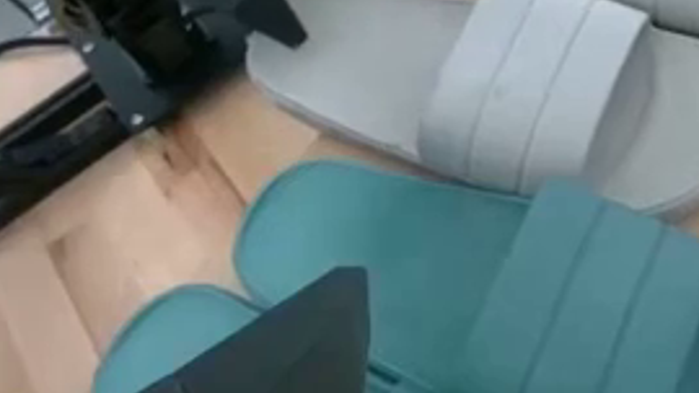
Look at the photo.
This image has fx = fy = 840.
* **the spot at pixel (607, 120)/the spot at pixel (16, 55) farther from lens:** The spot at pixel (16, 55)
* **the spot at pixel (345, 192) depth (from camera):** 14.7 inches
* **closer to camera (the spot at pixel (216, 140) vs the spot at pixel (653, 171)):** The spot at pixel (653, 171)
